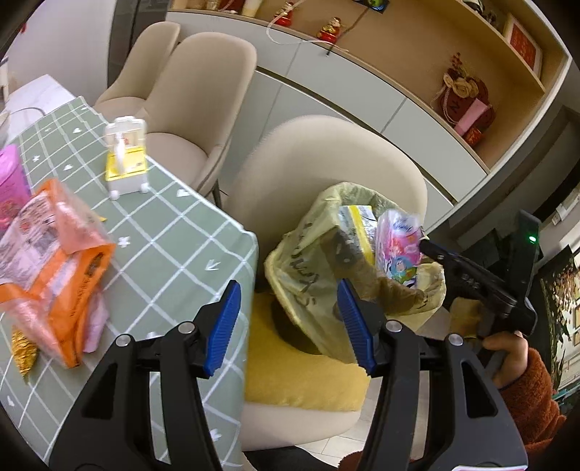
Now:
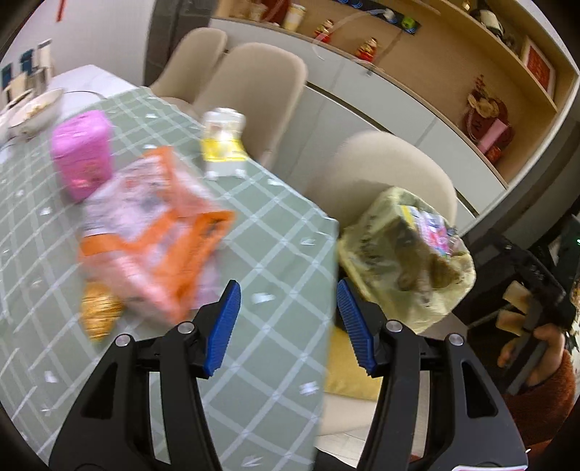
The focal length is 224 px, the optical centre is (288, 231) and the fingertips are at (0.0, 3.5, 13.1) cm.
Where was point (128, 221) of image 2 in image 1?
[24, 266]
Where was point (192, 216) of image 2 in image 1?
[78, 253]
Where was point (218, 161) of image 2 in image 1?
[118, 178]
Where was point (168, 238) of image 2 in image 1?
[59, 278]
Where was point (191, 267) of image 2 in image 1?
[78, 309]
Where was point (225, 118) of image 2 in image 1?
[126, 127]
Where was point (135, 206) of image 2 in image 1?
[31, 248]
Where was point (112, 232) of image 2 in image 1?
[10, 281]
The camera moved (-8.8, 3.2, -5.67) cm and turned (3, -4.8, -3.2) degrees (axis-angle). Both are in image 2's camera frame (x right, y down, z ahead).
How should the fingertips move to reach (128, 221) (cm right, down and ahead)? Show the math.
Match in image 1: (24, 266)
Lens distortion: too large to triangulate
Depth ≈ 16.3 cm
Right of the camera ≈ -14.4 cm
Down from the camera ≈ -0.9 cm
From the fingertips = (right, down, depth) - fingertips = (-14.4, -0.9, 16.3) - (0.0, 3.5, 13.1) = (-14.4, -4.4, 3.2) cm
Would closing now pinch that exact spot? no
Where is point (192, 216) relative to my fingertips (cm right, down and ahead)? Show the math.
Match in image 1: (78, 253)
Lens distortion: too large to triangulate
Depth ≈ 21.0 cm
Right of the camera ≈ -9.6 cm
Down from the camera ≈ -1.5 cm
From the fingertips = (right, down, depth) - fingertips = (-9.6, -1.5, 21.0) - (0.0, 3.5, 13.1) = (-9.6, -5.0, 7.9) cm
Would closing now pinch that exact spot? no
